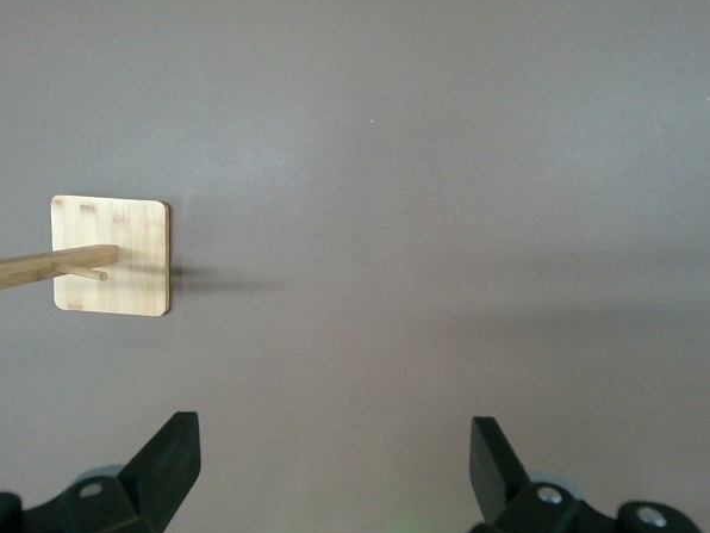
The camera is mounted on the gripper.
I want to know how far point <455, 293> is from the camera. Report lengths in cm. 62.9 cm
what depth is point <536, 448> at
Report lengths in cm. 65.1 cm
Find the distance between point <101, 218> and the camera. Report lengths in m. 0.633 m
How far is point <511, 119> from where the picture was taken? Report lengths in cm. 59.4 cm
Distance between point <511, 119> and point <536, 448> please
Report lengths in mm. 459 mm
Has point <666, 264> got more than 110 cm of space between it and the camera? no
